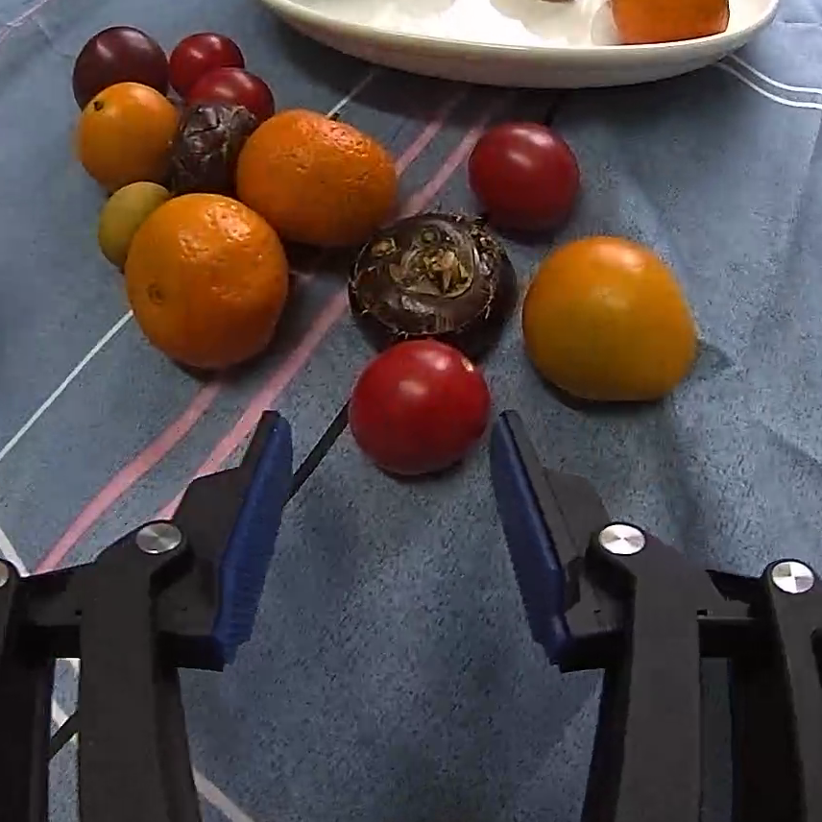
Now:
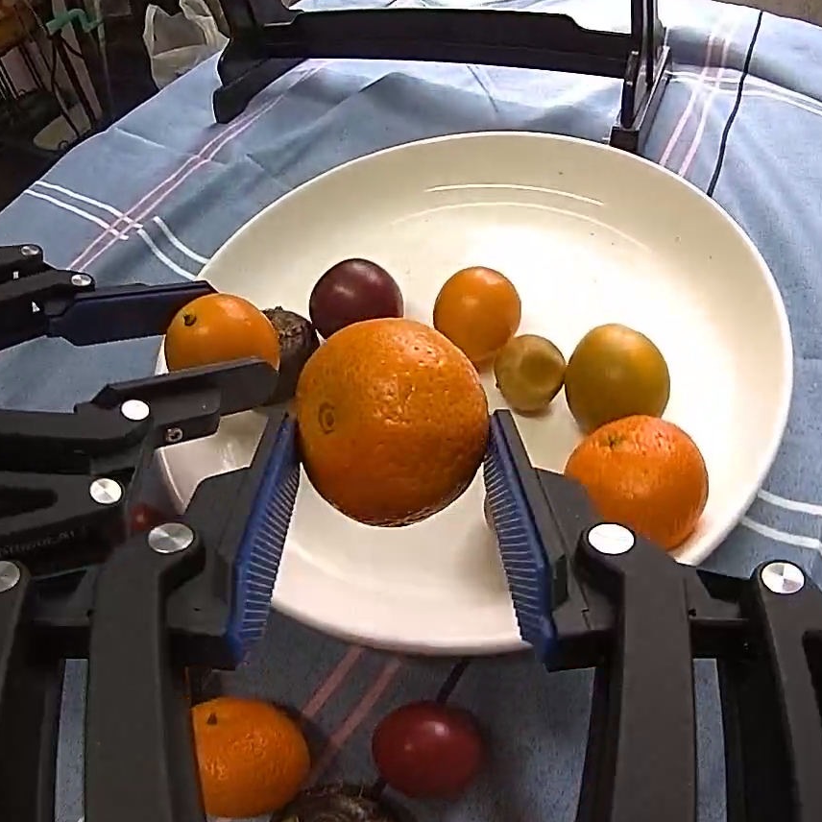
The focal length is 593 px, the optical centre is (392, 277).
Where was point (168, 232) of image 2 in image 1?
out of view
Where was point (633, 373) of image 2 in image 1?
out of view
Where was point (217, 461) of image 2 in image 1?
[291, 6]
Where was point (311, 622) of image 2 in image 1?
[412, 41]
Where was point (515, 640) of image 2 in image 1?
[599, 51]
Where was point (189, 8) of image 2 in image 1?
out of view
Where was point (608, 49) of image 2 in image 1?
out of view
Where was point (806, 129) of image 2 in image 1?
out of view
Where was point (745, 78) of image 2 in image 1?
out of view
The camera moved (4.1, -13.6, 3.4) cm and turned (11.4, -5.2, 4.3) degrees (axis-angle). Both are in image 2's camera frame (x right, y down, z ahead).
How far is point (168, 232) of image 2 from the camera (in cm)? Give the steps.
Same point in image 1: out of view, so can't triangulate
Depth by eye ≈ 35.4 cm
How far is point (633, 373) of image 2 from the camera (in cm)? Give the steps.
Same point in image 1: out of view, so can't triangulate
Depth by eye ≈ 18.3 cm
